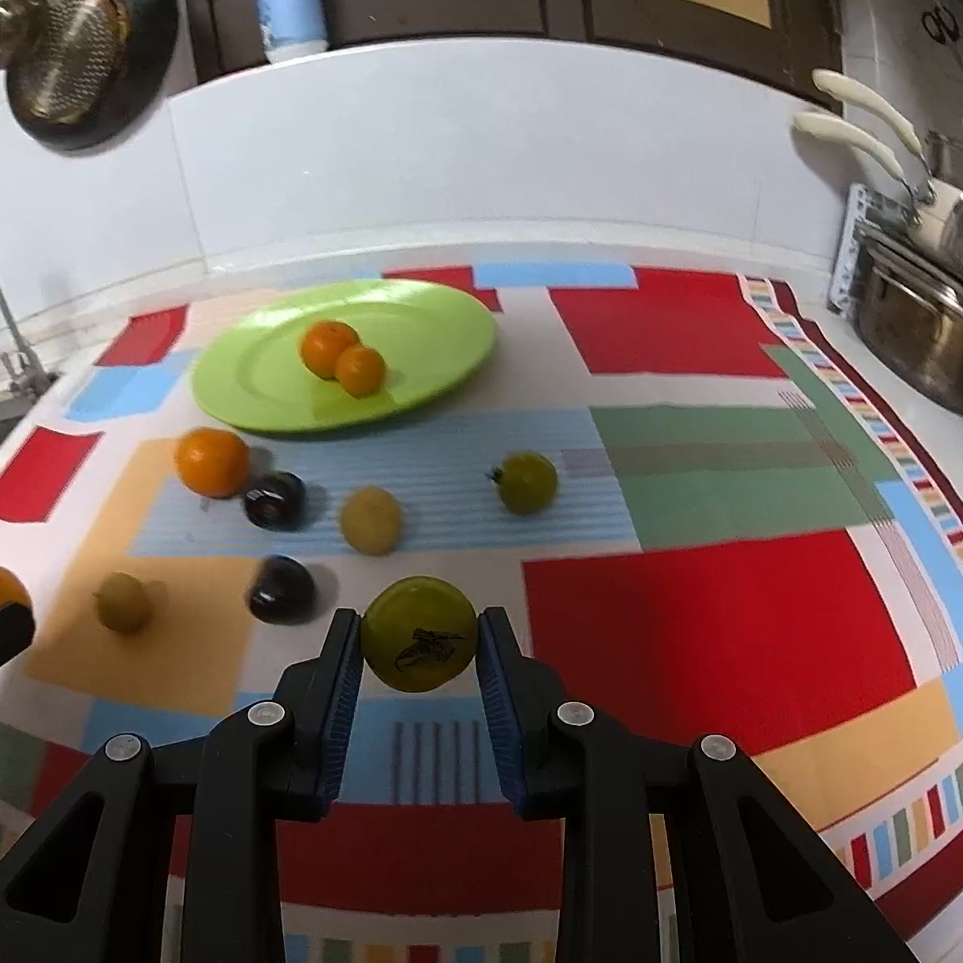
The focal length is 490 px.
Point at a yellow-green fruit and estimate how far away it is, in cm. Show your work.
Position in the image: (418, 633)
Edges: (370, 666), (468, 600)
Size in pixels = sqrt((468 - 370)^2 + (666 - 600)^2) = 118 px
True size ≈ 2.8 cm
Depth = focal length * true size / size in pixels = 490 * 2.8 / 118 = 11.6 cm
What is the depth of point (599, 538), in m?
0.205
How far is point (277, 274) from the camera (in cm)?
43.2
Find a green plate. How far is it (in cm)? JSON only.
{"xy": [435, 334], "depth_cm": 33.6}
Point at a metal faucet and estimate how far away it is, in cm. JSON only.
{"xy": [27, 377], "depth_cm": 39.9}
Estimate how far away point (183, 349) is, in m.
0.401
